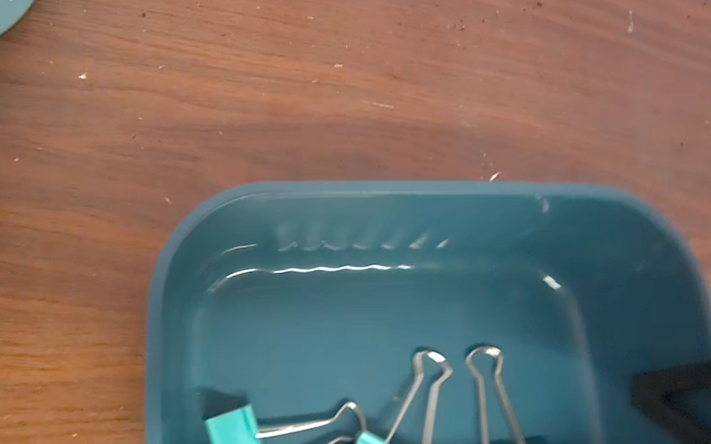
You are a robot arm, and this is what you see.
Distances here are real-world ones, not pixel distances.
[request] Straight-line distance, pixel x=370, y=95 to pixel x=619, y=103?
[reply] 221 mm.
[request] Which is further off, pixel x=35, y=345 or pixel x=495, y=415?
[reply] Pixel x=495, y=415.
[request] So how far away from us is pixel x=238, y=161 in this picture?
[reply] 268 mm.
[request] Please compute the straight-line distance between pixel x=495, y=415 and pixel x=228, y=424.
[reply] 164 mm.
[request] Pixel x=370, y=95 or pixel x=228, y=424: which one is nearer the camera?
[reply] Pixel x=228, y=424.
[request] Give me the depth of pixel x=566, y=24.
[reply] 434 mm.
